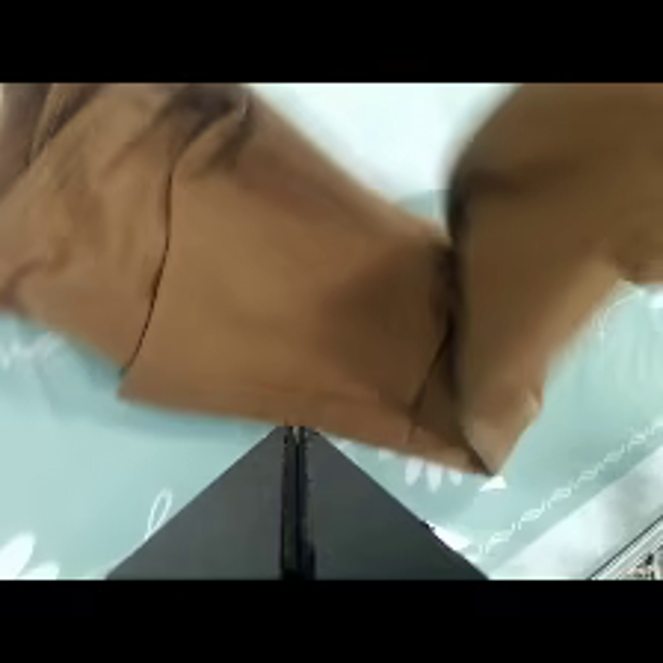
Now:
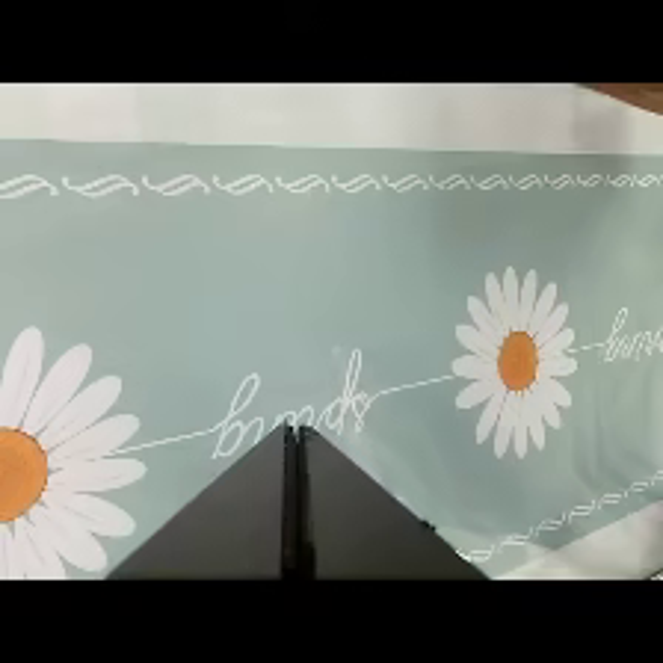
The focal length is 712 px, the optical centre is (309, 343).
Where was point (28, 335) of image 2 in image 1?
out of view
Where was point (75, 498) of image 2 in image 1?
out of view
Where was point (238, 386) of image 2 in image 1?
[156, 509]
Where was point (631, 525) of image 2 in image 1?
[587, 519]
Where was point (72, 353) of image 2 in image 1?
out of view
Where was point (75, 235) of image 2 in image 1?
out of view
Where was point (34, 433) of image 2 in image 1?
out of view
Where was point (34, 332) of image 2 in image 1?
out of view
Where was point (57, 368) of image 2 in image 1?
out of view
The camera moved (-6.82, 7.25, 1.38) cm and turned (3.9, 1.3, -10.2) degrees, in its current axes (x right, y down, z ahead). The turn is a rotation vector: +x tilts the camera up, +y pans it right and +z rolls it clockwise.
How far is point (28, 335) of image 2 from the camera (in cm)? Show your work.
Match in image 1: out of view, so can't triangulate
Estimated depth ≈ 28.6 cm
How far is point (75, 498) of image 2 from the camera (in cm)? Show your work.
Match in image 1: out of view, so can't triangulate
Estimated depth ≈ 29.7 cm
